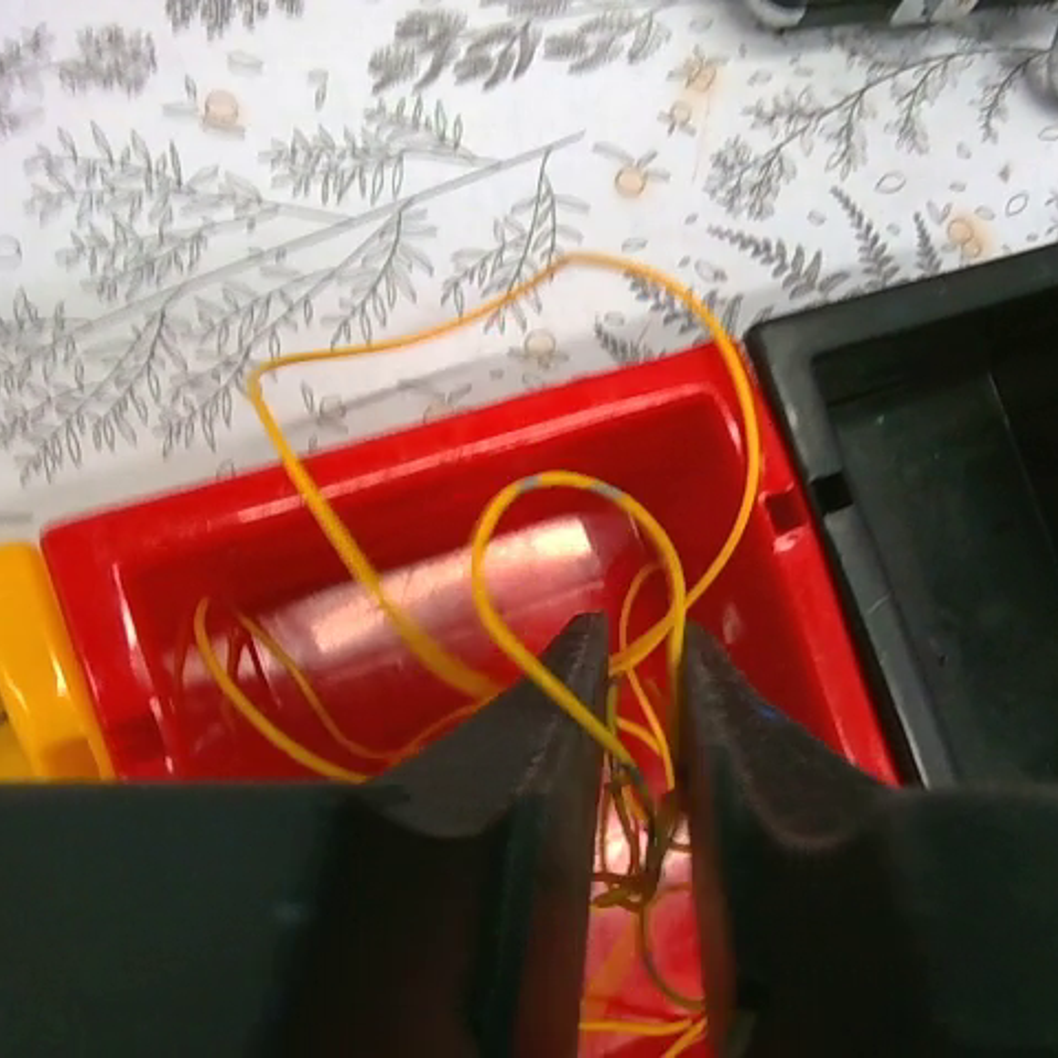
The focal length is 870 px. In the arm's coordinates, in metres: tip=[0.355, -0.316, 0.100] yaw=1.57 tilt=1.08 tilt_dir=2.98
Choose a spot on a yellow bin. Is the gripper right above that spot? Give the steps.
Yellow bin: at (27, 710)
Where the gripper would land: (562, 658)
Offset right in the image ≈ -0.092 m
Offset up in the image ≈ -0.011 m
Image right, in the arm's axes = (cos(yaw), sin(yaw)) = (cos(1.57), sin(1.57)) = (0.001, 1.000)
Image up, in the arm's axes = (-sin(yaw), cos(yaw)) = (-1.000, 0.001)
Move = offset right · image right + offset up · image up = -0.092 · (0.001, 1.000) + (-0.011) · (-1.000, 0.001) = (0.011, -0.092) m
New position = tip + move = (0.355, -0.316) + (0.011, -0.092) = (0.366, -0.408) m
Length of the move = √(0.011² + (-0.092)²) = 0.093 m
Lined up (within 0.02 m)? 0.093 ≥ 0.02, so no
